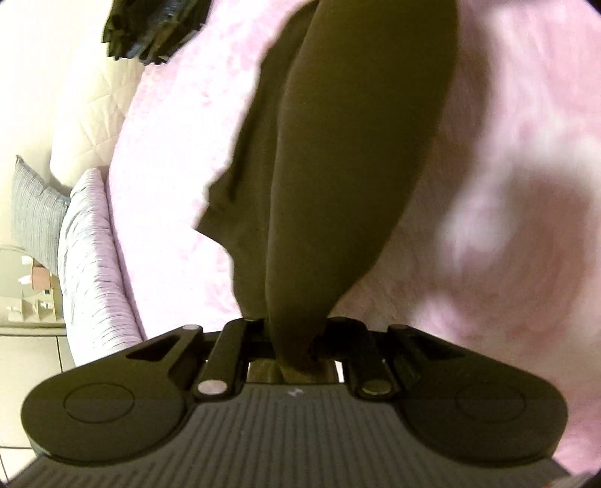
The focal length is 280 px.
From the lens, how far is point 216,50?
0.40 m

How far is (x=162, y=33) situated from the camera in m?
0.47

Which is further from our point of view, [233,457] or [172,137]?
[172,137]

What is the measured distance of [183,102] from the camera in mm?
464

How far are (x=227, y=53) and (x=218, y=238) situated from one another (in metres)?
0.31

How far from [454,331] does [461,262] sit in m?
0.04

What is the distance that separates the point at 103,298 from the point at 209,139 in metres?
0.45

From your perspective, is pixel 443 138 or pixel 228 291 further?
pixel 228 291

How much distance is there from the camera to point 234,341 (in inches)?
3.42

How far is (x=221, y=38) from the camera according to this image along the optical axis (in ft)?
1.29

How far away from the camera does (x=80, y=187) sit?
0.75 metres

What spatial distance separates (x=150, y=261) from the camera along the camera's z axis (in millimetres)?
485

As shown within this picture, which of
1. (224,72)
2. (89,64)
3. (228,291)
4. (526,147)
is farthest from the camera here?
(89,64)

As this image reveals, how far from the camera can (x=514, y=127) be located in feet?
0.42

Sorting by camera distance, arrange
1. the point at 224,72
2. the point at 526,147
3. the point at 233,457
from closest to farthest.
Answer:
the point at 233,457 → the point at 526,147 → the point at 224,72

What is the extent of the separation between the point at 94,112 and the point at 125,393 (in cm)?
107.5

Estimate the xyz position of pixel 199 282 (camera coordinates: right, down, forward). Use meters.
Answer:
(-0.130, 0.057, 0.354)

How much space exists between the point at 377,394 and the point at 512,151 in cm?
16.6

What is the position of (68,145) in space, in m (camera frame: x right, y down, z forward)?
(-0.851, -0.353, 0.736)

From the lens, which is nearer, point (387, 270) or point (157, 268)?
point (387, 270)

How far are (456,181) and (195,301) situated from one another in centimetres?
33.5

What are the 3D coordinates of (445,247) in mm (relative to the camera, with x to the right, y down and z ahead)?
(95, 5, 161)

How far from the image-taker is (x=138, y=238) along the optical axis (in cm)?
55.0
